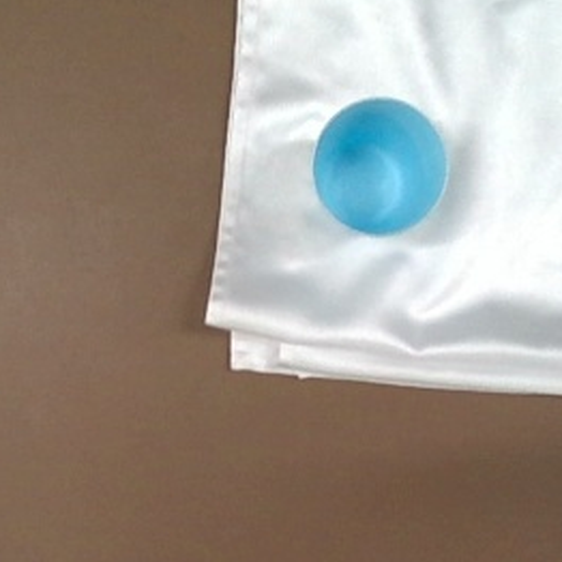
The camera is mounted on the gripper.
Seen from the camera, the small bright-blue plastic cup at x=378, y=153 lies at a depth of 0.490 m.
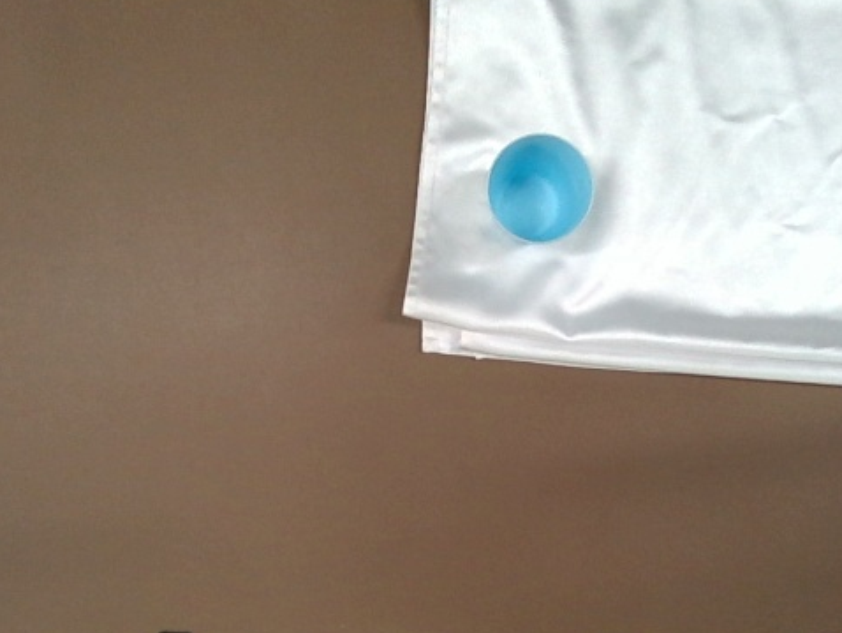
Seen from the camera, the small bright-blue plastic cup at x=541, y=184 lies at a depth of 0.514 m.
